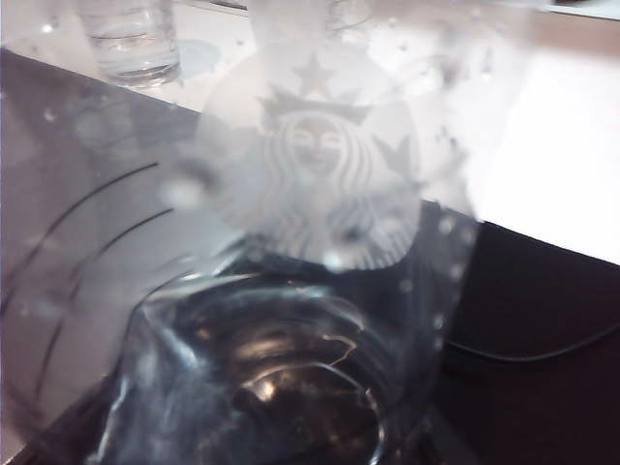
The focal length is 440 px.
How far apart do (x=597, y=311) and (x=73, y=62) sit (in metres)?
0.432

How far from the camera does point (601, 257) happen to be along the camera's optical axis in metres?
0.189

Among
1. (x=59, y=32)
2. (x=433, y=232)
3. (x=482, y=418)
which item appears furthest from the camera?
(x=59, y=32)

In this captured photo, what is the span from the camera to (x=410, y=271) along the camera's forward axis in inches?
7.23

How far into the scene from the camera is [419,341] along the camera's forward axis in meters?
0.157

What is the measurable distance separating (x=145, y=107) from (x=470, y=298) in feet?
0.866

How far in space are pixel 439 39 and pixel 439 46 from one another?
0.017 m

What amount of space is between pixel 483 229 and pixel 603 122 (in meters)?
0.142

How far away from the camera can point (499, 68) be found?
342mm

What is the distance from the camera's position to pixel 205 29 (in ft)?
1.459

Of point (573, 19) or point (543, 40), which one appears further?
point (573, 19)

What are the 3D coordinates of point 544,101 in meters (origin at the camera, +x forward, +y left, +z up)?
(0.299, -0.155, 0.088)

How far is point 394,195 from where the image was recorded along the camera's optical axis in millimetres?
229

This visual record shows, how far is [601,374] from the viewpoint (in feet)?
0.476

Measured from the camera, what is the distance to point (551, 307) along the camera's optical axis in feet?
0.545

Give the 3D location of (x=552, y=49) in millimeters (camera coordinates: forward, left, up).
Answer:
(364, -195, 149)

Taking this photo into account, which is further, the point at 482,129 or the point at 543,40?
the point at 543,40
